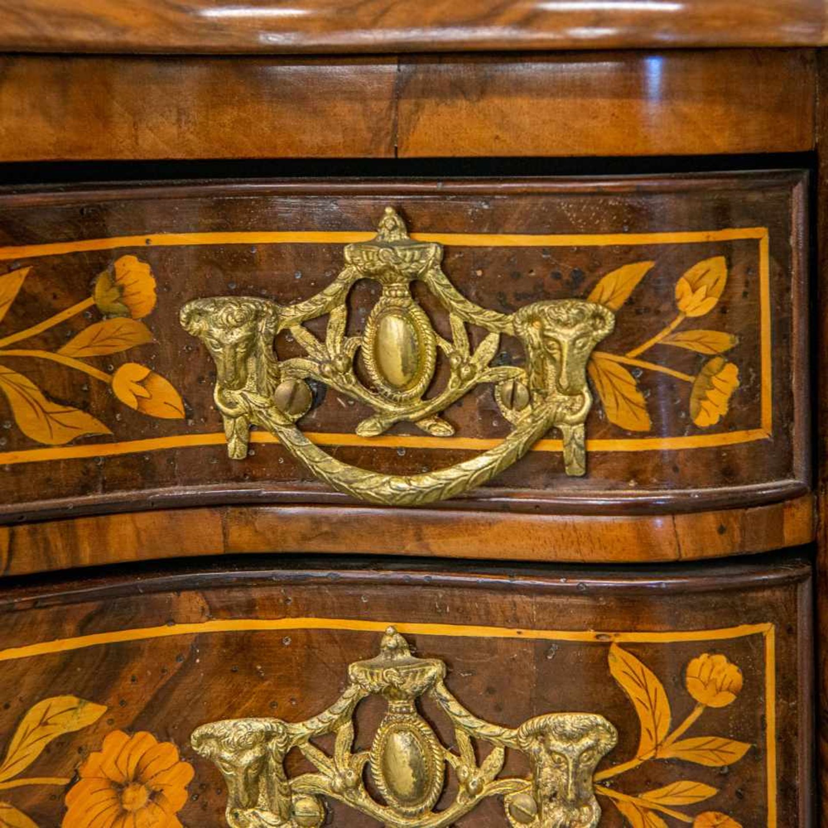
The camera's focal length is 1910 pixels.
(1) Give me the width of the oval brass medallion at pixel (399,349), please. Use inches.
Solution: 0.9
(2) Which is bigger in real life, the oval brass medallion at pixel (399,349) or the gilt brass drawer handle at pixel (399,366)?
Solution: gilt brass drawer handle
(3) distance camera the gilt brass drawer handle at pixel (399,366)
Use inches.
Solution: 21.9
